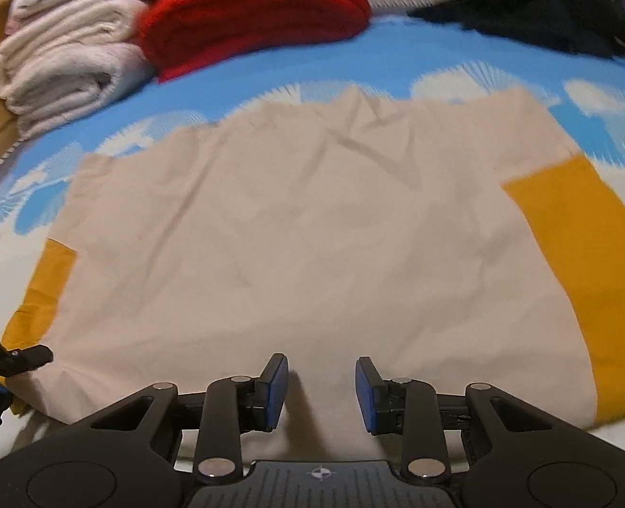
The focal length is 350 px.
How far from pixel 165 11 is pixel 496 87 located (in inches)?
29.71

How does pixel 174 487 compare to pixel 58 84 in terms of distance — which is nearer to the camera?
pixel 174 487

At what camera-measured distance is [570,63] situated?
1.893ft

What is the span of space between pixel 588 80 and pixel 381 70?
0.449m

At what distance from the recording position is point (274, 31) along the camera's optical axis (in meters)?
0.766

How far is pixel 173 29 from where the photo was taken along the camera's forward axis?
0.718m

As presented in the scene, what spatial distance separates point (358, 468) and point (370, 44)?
0.848 m

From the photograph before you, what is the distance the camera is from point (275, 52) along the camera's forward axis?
78.3 cm

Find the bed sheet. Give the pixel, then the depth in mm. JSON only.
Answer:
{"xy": [421, 63], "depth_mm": 590}

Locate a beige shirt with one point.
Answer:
(306, 246)

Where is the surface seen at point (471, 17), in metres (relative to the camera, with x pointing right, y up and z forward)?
(0.445, 0.692, 0.784)

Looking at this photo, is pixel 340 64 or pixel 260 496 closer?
pixel 260 496

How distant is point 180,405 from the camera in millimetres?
85

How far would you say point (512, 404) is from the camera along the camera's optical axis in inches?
2.91

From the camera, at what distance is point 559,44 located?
2.054 feet

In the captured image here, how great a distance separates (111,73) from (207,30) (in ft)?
0.918

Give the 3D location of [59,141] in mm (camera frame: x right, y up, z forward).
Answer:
(-693, 321, 762)

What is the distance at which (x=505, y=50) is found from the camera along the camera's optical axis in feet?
2.089

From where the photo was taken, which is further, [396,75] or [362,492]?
[396,75]
